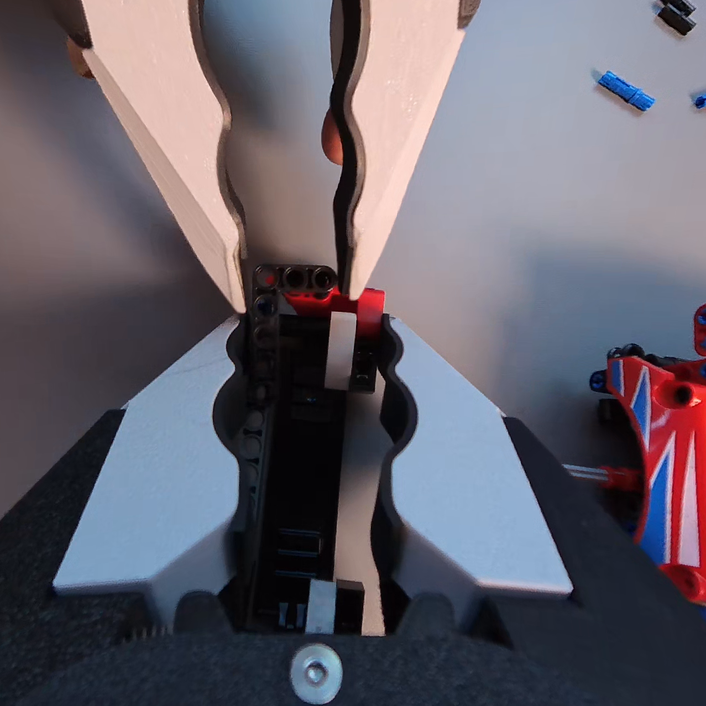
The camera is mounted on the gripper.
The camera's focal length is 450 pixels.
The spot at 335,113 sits 10.1 cm from the camera.
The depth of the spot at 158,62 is 8.2 cm.
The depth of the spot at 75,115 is 15.7 cm.
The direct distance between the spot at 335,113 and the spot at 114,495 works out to 9.0 cm.
